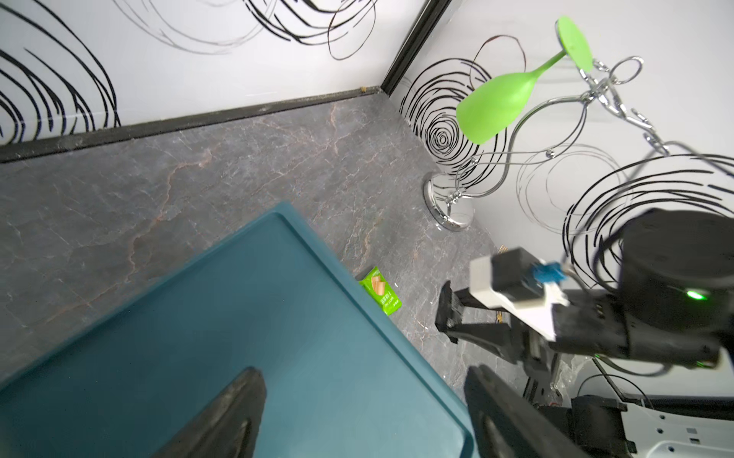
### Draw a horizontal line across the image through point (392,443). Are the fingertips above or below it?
In the image, the fingertips are above point (392,443).

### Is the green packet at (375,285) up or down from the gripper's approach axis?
Go down.

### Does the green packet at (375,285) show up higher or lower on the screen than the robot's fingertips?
The green packet at (375,285) is higher in the photo.

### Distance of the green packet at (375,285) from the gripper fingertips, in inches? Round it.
13 in away.

